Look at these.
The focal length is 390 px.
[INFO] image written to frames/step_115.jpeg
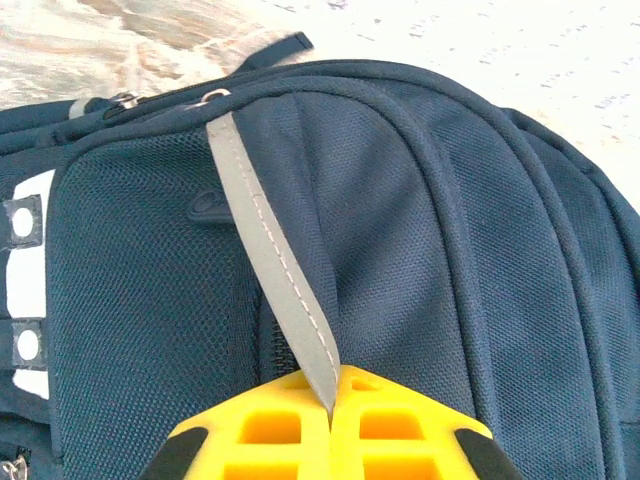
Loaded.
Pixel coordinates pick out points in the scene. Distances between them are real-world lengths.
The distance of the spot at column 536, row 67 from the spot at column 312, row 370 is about sixty-six centimetres.
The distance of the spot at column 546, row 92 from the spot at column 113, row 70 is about sixty-two centimetres.
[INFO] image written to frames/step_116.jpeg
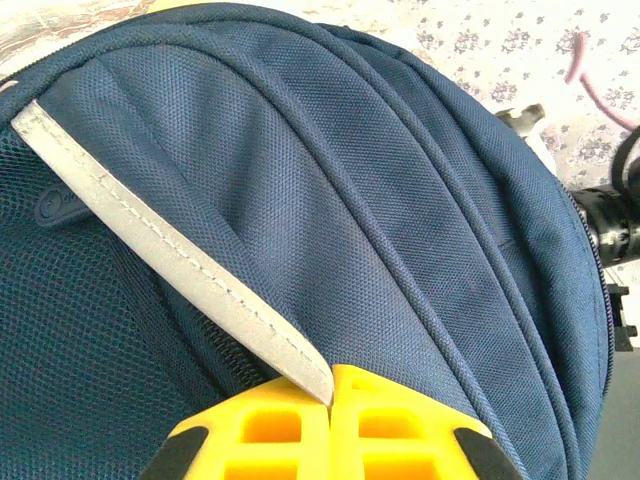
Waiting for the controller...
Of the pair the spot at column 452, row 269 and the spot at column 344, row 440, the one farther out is the spot at column 452, row 269.
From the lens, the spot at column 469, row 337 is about eleven centimetres away.
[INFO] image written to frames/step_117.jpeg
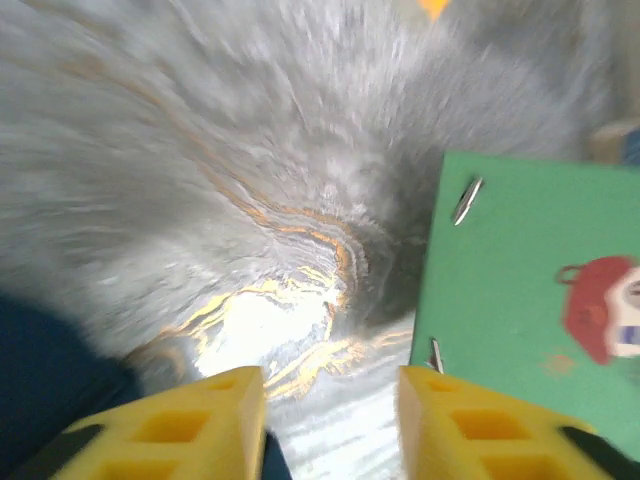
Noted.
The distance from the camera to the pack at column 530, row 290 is thirteen centimetres.
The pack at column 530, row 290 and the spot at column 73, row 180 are fourteen centimetres apart.
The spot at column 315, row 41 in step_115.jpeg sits forty-nine centimetres from the camera.
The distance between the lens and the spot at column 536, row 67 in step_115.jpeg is fifty-seven centimetres.
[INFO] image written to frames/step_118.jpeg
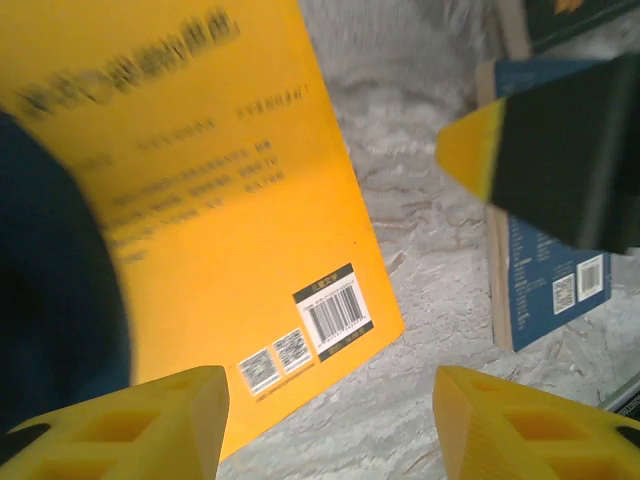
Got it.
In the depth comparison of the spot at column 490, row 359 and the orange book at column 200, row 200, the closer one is the orange book at column 200, row 200.
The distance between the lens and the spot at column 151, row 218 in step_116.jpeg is eight centimetres.
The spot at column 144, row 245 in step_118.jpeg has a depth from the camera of fifteen centimetres.
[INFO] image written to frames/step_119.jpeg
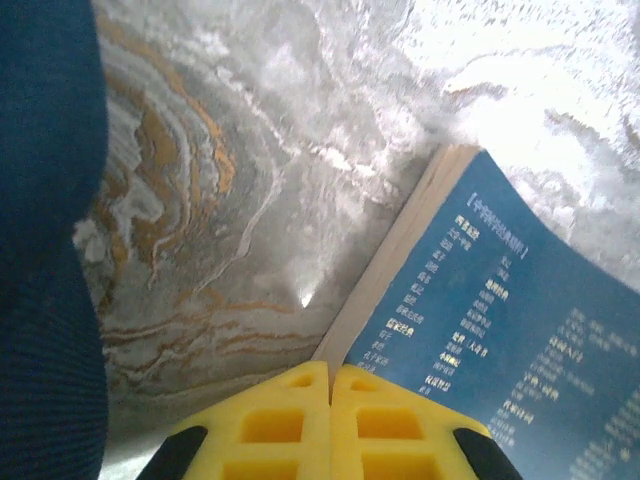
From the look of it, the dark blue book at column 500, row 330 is eleven centimetres from the camera.
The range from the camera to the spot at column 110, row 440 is eight centimetres.
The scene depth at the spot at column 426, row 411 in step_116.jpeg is seven centimetres.
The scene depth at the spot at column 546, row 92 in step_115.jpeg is sixty-two centimetres.
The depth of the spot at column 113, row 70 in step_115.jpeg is thirty-nine centimetres.
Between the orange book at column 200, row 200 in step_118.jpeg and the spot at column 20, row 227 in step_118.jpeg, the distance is six centimetres.
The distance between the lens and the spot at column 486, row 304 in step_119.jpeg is eleven centimetres.
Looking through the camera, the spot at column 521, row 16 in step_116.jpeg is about sixty-five centimetres away.
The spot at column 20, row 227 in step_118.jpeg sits thirteen centimetres from the camera.
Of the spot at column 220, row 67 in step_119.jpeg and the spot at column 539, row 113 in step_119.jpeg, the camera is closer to the spot at column 220, row 67 in step_119.jpeg.
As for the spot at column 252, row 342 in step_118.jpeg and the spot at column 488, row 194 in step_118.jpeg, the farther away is the spot at column 252, row 342 in step_118.jpeg.
